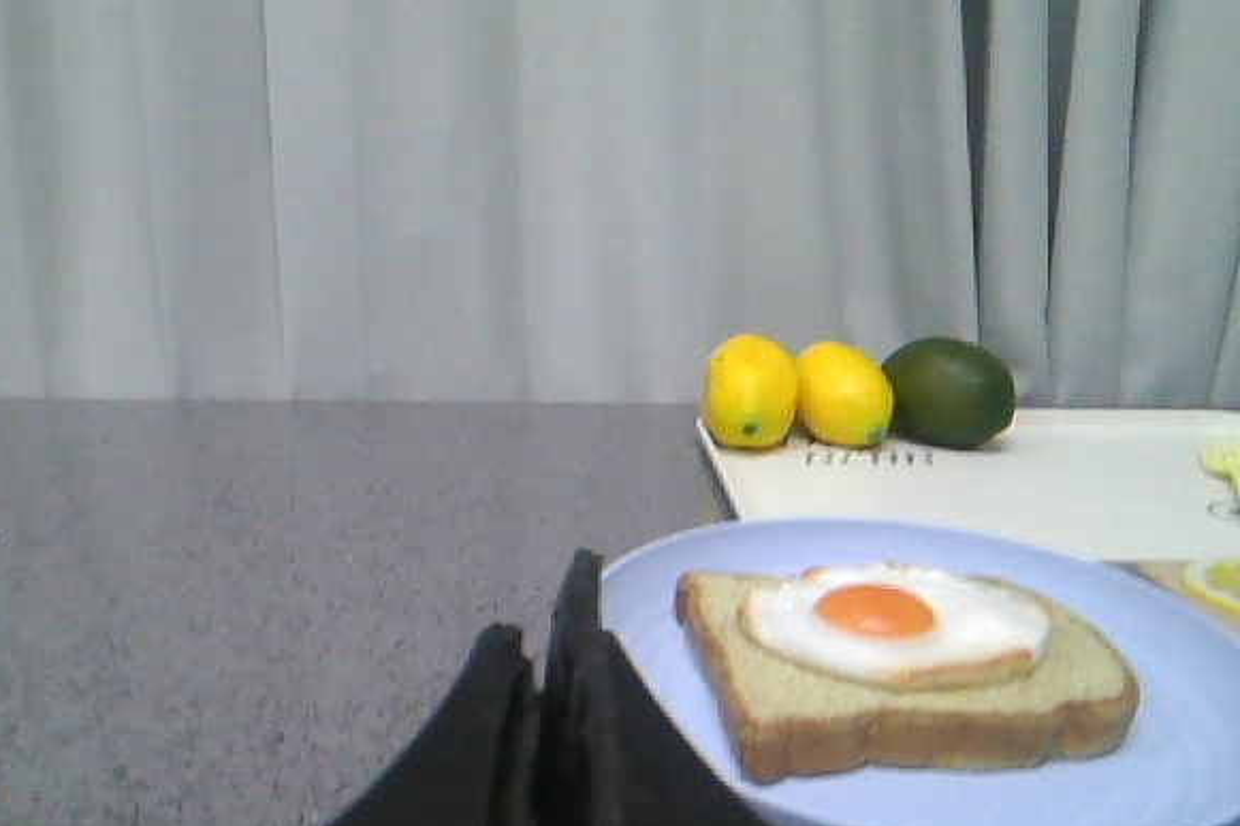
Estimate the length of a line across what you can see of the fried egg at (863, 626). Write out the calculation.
Actual span ≈ 10.3 cm
Edge pixels: (743, 626), (1048, 626)
Apparent span = 1048 - 743 = 305 px
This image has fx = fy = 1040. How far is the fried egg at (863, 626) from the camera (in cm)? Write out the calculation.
Depth = focal length × actual span / apparent span = 1040 × 10.3 / 305 = 35.1 cm
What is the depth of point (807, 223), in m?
0.762
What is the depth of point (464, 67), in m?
0.728
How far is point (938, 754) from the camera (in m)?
0.327
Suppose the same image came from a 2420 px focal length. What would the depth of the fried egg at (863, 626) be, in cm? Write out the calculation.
Depth = focal length × actual span / apparent span = 2420 × 10.3 / 305 = 81.7 cm
